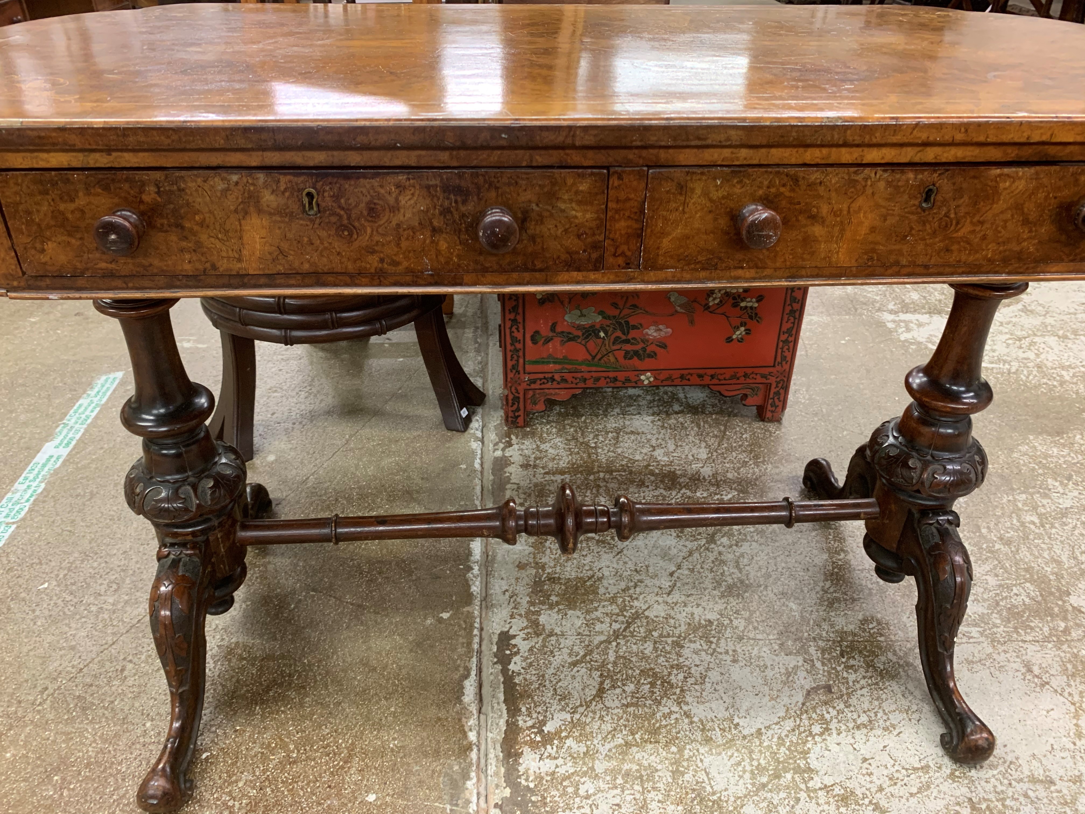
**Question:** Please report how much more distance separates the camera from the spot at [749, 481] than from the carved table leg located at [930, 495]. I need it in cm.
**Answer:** 34.6

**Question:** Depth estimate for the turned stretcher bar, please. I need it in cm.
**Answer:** 120.4

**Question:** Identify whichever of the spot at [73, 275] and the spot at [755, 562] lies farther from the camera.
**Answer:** spot at [755, 562]

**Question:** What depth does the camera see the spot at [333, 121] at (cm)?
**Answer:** 83.1

